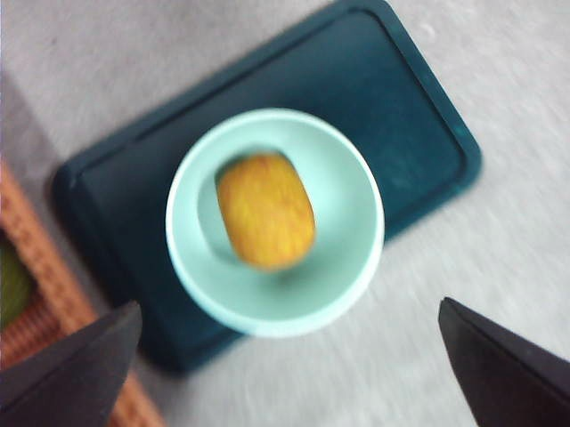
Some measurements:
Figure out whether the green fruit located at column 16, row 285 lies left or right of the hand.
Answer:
left
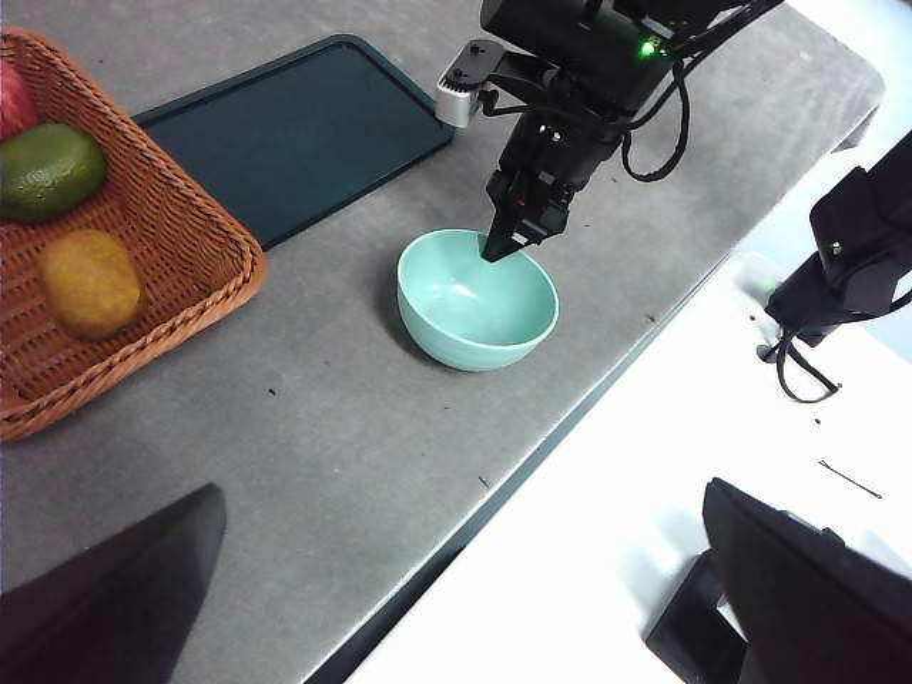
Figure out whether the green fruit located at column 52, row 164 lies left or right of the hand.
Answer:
left
